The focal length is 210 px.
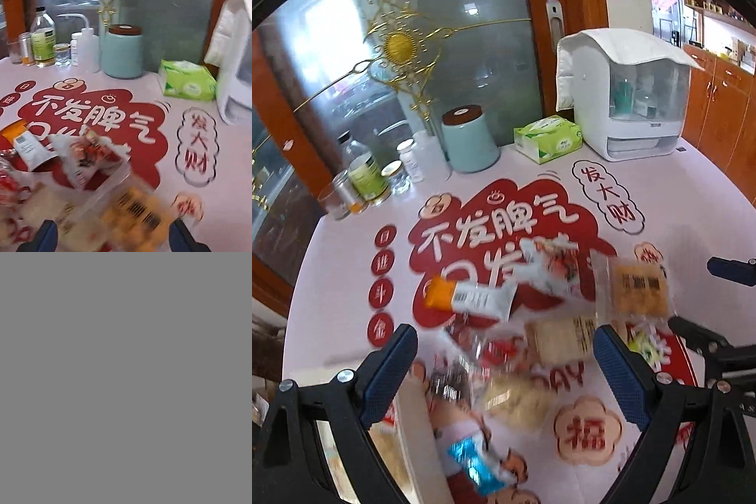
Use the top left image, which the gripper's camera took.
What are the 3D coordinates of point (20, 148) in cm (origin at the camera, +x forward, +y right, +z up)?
(31.0, -17.4, -3.2)

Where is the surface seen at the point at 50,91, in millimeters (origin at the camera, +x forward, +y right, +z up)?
(489, -184, 92)

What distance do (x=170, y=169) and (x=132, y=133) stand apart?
102 mm

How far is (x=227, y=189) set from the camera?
30.2 cm

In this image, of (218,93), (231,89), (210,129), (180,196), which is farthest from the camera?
(218,93)

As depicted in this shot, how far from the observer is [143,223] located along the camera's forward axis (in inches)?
7.93

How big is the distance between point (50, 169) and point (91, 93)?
0.760 feet

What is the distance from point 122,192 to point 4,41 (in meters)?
1.792

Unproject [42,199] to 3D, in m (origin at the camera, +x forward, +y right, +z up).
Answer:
(0.249, -0.112, -0.095)

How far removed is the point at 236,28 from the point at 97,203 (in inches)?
17.35

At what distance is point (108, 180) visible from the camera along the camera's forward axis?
9.81 inches

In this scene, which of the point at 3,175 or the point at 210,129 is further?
the point at 210,129

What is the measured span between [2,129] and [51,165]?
161mm

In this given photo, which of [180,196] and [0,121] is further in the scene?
[0,121]

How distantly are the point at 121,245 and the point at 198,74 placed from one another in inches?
16.58

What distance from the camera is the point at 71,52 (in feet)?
1.941

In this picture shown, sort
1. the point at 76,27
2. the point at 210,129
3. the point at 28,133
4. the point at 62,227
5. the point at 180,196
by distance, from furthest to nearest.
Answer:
the point at 76,27 > the point at 210,129 > the point at 28,133 > the point at 180,196 > the point at 62,227

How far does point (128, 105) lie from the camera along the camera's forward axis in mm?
455

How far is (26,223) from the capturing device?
0.231 m

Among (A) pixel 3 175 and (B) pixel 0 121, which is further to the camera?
(B) pixel 0 121

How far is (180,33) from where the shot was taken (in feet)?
1.816

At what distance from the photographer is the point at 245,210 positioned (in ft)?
0.888

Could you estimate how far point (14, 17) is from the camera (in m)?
0.602
